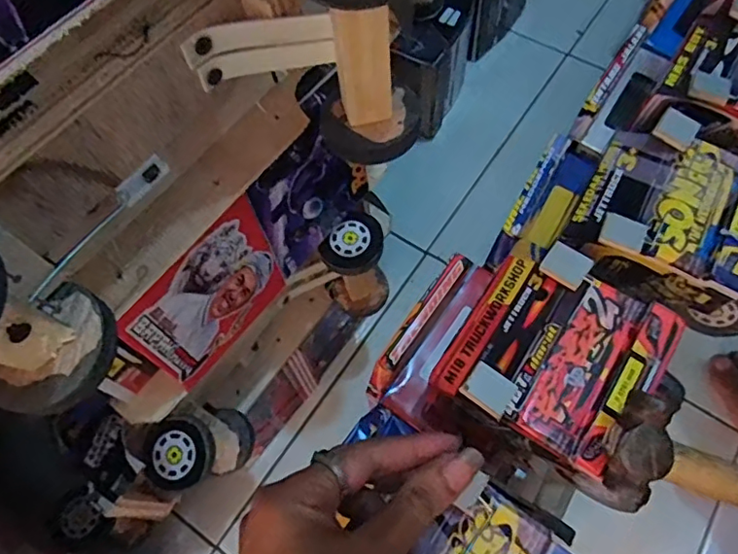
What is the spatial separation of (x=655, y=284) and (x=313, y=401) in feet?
1.286

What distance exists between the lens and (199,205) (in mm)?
291

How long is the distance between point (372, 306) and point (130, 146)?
30.5 centimetres

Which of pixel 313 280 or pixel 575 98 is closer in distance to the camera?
pixel 313 280

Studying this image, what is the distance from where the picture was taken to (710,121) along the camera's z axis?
1.273ft

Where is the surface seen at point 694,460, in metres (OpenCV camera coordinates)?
(0.145, 0.081, 0.250)

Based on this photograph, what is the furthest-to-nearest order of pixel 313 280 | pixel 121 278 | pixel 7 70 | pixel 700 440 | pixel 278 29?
pixel 700 440 → pixel 313 280 → pixel 121 278 → pixel 278 29 → pixel 7 70

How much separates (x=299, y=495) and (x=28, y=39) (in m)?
0.194

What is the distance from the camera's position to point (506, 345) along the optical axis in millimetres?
319

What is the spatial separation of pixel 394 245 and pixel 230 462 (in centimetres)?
34.3

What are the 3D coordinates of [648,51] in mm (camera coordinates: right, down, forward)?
(248, -200, 489)

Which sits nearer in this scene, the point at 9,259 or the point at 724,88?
the point at 9,259

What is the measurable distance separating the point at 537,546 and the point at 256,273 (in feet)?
0.733

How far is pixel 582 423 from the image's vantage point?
0.288 metres

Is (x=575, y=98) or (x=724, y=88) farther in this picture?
(x=575, y=98)

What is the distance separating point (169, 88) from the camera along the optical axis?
24.0 cm

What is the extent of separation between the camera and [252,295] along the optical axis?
0.381 m

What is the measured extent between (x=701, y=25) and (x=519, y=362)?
31.7cm

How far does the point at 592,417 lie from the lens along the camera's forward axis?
0.289m

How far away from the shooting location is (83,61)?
221mm

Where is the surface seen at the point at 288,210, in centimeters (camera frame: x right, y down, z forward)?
(-5.2, -4.3, 36.2)

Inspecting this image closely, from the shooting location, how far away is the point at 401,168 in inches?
29.27

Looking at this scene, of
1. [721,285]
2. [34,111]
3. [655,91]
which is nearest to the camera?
[34,111]
